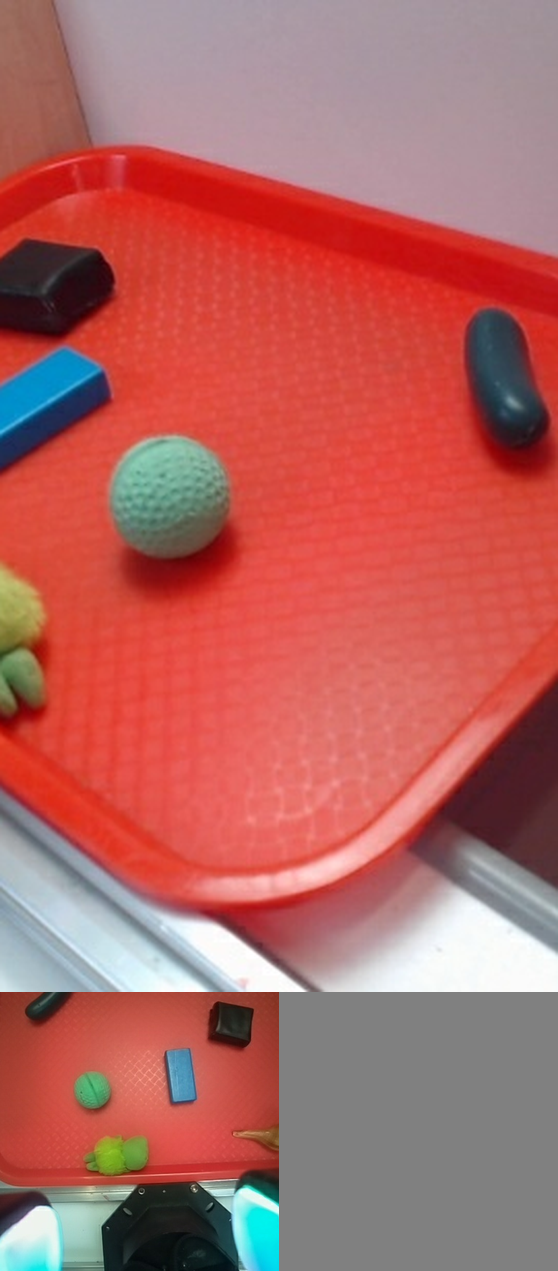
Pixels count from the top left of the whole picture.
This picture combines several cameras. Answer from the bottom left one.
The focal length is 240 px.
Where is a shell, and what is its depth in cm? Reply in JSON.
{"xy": [276, 1137], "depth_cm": 27.1}
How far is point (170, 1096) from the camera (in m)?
0.284
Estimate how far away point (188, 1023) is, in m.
0.297
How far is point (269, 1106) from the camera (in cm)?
29.3
